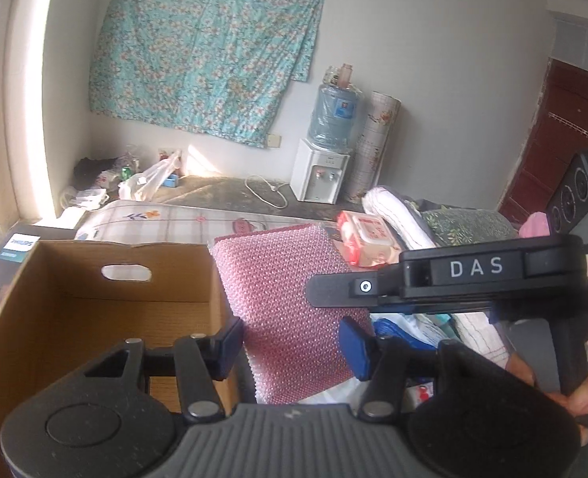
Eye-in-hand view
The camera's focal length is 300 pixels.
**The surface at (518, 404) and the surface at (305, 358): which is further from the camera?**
The surface at (305, 358).

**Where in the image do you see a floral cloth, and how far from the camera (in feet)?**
(206, 54), 4.9 feet

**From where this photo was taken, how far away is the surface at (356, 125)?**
6.0 feet.

